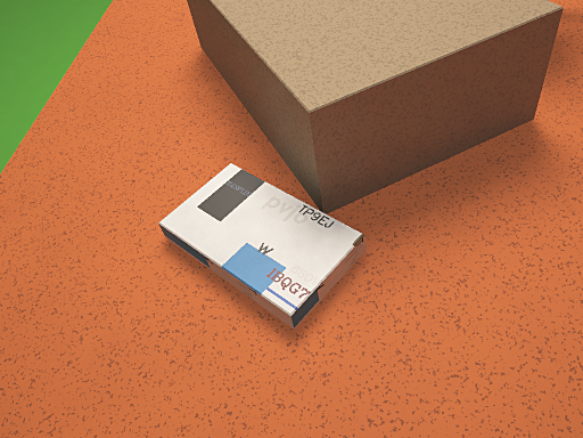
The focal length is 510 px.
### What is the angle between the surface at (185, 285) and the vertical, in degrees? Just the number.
90

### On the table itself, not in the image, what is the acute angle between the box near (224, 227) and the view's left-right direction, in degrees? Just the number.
41

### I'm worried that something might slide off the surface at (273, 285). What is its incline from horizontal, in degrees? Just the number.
0

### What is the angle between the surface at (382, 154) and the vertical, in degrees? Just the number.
0

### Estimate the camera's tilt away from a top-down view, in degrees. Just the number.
42

